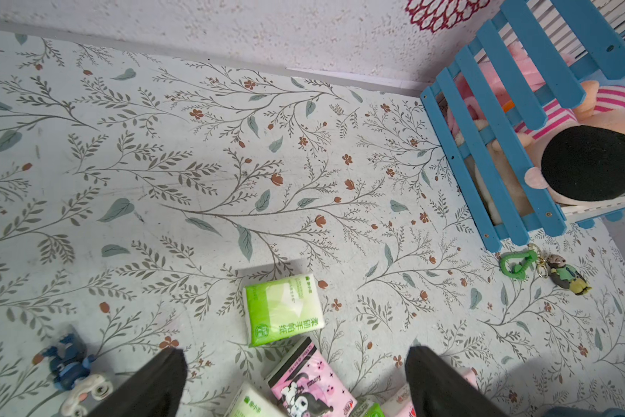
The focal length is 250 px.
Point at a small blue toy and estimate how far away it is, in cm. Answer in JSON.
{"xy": [69, 370], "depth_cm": 18.9}
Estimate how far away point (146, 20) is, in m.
0.338
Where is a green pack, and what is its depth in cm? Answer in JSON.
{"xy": [284, 308], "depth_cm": 24.6}
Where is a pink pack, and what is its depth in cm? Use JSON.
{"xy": [306, 385], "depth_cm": 23.1}
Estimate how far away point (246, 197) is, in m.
0.304
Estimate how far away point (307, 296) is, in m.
0.258
